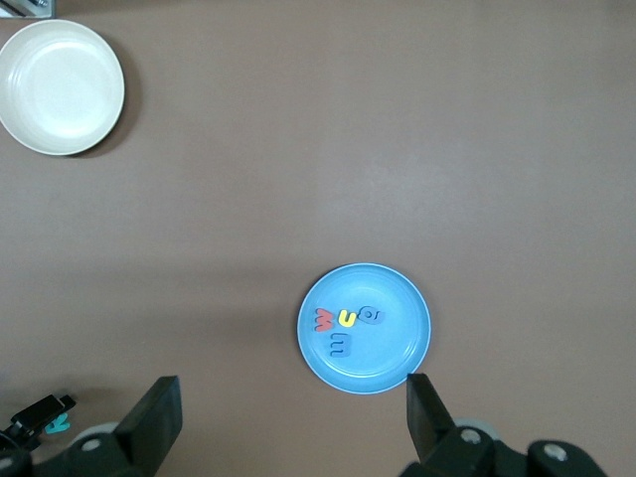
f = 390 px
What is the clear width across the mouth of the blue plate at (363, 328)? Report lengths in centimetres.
18.6cm
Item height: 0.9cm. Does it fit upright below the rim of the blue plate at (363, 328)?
yes
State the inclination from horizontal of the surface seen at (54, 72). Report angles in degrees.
2°
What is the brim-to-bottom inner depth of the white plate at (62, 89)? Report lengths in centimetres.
1.5cm
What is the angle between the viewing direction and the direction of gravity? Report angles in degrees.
2°
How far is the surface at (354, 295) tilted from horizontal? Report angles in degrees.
1°
